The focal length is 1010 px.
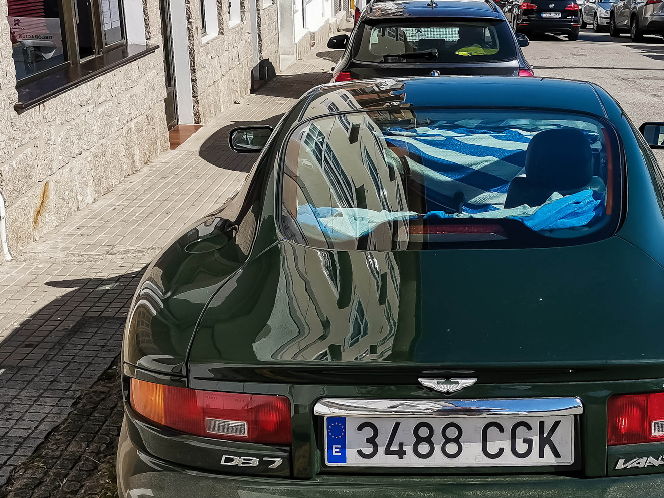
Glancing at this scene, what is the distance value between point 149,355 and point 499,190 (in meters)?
1.41

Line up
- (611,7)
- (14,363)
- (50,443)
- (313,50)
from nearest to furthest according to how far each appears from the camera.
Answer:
(50,443)
(14,363)
(313,50)
(611,7)

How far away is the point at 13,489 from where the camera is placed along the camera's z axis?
377 centimetres

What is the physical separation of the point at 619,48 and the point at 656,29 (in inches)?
99.2

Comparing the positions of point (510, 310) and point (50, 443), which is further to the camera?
point (50, 443)

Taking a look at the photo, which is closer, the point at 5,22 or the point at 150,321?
the point at 150,321

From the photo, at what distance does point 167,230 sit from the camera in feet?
24.2

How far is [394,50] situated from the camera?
8489 mm

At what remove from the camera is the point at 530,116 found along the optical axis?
3.58m

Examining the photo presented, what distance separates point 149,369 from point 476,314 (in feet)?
2.76

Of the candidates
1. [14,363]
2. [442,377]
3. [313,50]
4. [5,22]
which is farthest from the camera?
[313,50]

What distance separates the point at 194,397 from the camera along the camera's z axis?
2.56 meters

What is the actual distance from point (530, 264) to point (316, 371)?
28.7 inches

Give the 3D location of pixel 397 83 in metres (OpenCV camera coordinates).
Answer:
(0.27, -0.67, 4.07)

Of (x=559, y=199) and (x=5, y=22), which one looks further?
(x=5, y=22)

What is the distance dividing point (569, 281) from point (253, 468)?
96 cm

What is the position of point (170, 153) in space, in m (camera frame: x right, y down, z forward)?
(-1.62, -0.97, 10.53)

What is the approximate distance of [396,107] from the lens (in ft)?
12.2

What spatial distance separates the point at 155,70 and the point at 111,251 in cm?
380

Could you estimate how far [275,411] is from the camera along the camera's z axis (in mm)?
2470

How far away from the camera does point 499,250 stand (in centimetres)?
287

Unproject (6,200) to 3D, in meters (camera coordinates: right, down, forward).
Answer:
(-2.02, -0.30, 6.63)

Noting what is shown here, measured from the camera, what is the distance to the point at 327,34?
92.8 ft
